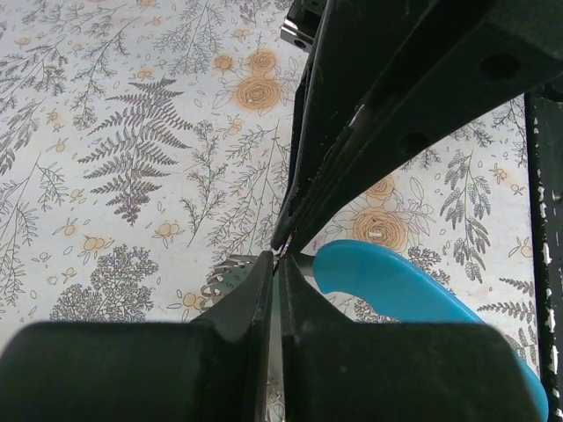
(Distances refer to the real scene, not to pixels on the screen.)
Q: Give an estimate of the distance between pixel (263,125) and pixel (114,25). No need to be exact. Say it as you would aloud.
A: Twenty-three centimetres
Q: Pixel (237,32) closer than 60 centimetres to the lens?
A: Yes
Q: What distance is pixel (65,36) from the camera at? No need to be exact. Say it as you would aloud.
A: Thirty-eight centimetres
